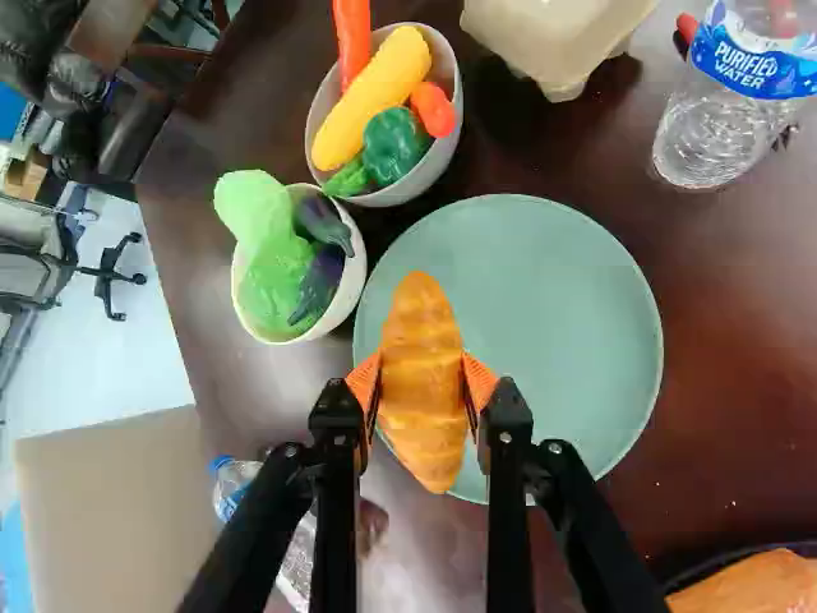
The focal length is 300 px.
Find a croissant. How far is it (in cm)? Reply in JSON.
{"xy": [421, 383], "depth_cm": 17.0}
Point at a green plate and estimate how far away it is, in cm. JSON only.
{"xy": [549, 332], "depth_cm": 24.1}
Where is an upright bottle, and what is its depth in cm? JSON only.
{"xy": [715, 134], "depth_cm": 16.7}
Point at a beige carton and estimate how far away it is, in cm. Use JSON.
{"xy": [549, 45], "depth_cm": 21.7}
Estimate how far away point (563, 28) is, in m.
0.207
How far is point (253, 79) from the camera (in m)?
0.485
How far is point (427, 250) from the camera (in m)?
0.291
